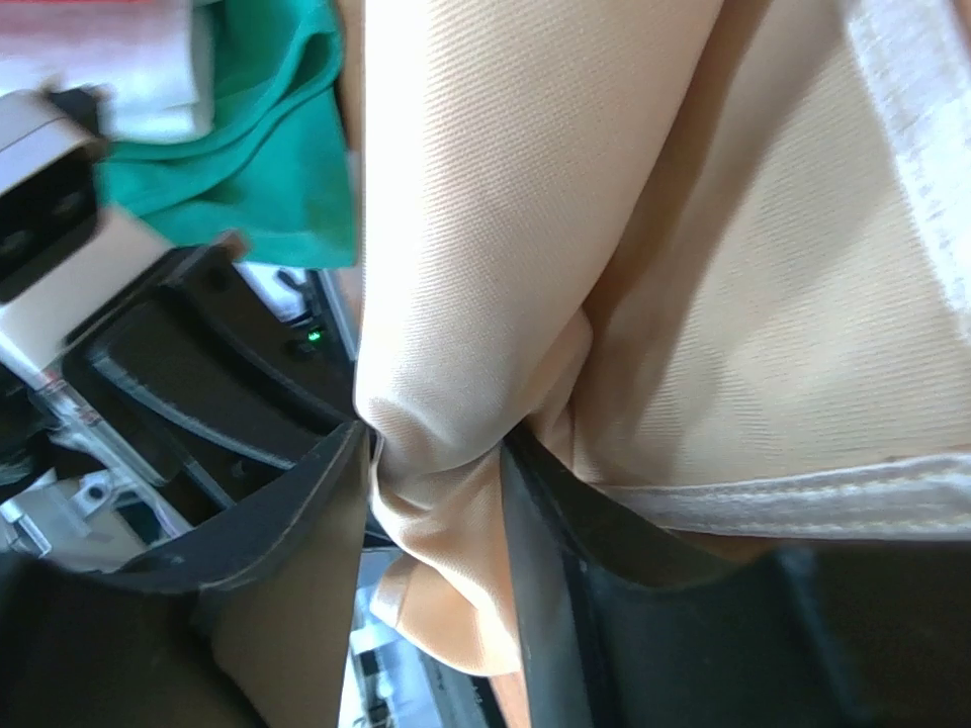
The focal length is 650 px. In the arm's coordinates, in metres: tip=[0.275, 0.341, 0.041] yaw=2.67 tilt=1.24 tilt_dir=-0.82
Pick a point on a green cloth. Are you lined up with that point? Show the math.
Green cloth: at (256, 180)
Where the gripper would land if lowered vertically: (555, 408)
Gap right in the picture ≈ -0.220 m
Gap up in the picture ≈ 0.002 m
Picture right, in the arm's axes = (cos(yaw), sin(yaw)) = (cos(2.67), sin(2.67)) = (-0.891, 0.454)
Picture up, in the arm's axes = (-sin(yaw), cos(yaw)) = (-0.454, -0.891)
Move = gap right × picture right + gap up × picture up = -0.220 × (-0.891, 0.454) + 0.002 × (-0.454, -0.891) = (0.195, -0.102) m
New position = tip + move = (0.275, 0.341) + (0.195, -0.102) = (0.470, 0.239) m
Distance to move = √(0.195² + (-0.102)²) = 0.220 m
Lined up (within 0.02 m)? 0.220 ≥ 0.02, so no
